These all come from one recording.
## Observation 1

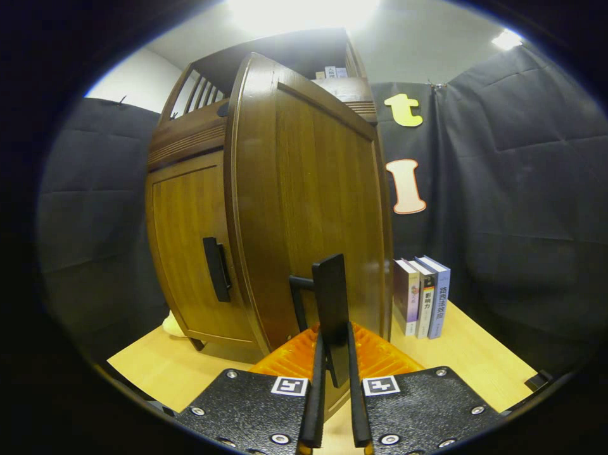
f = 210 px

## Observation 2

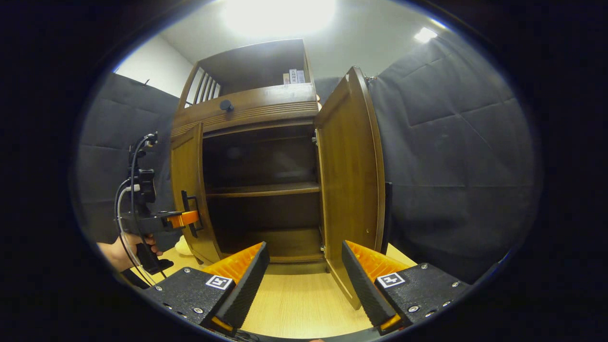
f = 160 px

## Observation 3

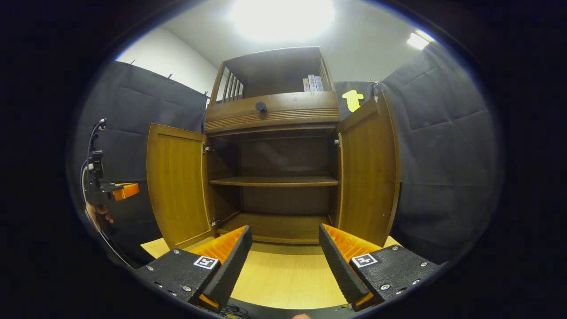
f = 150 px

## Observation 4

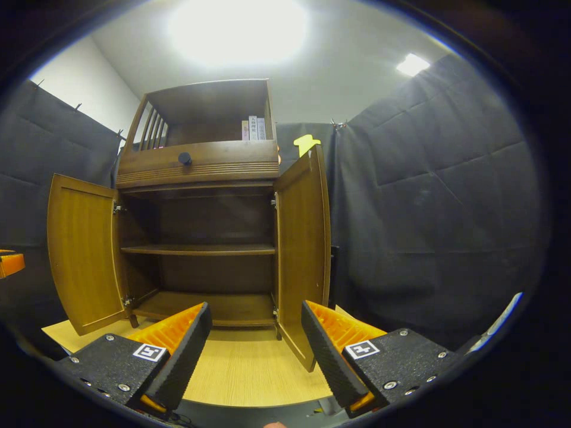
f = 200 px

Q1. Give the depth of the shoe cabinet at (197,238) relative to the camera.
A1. 82.6 cm

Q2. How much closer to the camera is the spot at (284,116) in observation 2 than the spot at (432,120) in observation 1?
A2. 41.6 cm

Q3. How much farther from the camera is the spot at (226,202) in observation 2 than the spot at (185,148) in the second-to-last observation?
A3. 32.0 cm

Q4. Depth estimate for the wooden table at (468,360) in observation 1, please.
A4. 24.3 cm

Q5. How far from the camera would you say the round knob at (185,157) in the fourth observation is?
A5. 48.3 cm

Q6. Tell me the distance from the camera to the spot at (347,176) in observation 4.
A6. 122.2 cm

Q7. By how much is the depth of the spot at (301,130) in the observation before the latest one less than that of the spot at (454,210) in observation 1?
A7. 23.4 cm

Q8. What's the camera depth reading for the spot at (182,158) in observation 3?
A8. 42.6 cm

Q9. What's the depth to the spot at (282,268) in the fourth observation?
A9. 51.9 cm

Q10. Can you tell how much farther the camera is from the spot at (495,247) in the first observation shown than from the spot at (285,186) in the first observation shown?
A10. 37.2 cm

